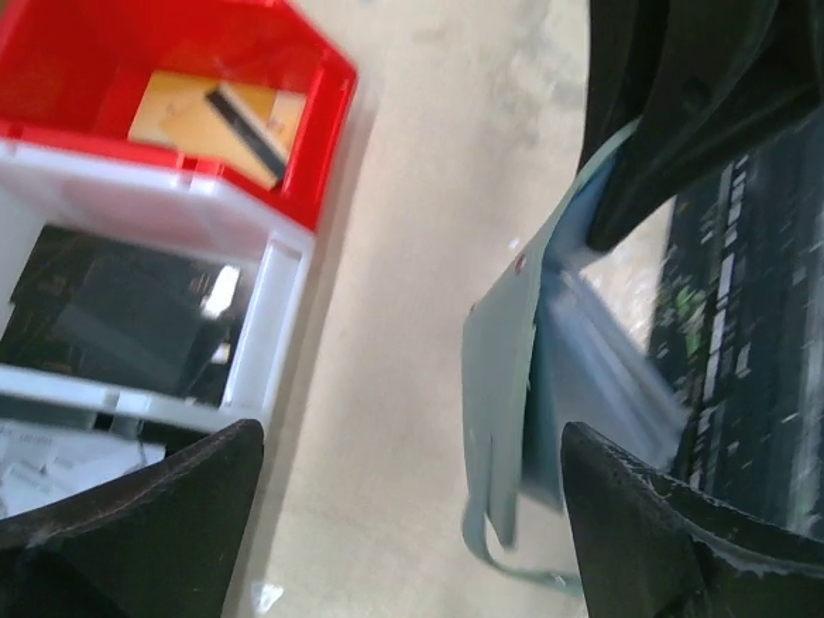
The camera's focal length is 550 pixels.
If the card holder at [500, 373] had to go to where the red bin at [325, 134] is, what would the move be in the camera's left/right, up/down and forward/back directions?
a: 8.9 cm left; 13.6 cm up; 15.6 cm forward b: 8.9 cm right; 13.6 cm up; 15.6 cm forward c: 8.9 cm left; 13.6 cm down; 15.6 cm forward d: 8.9 cm right; 13.6 cm down; 15.6 cm forward
=> a
Hey, in this wrist-cam shot, is the orange-yellow card at [198, 114] down or up from the card holder at [500, 373]?
a: down b: up
=> b
Direction check: does moving the card holder at [500, 373] to the orange-yellow card at [198, 114] mean going left or right in the image?
a: left b: right
=> a
i need to know: does the orange-yellow card at [198, 114] go farther from the camera or closer to the camera when it's moved to the card holder at [500, 373]?
a: closer b: farther
=> a
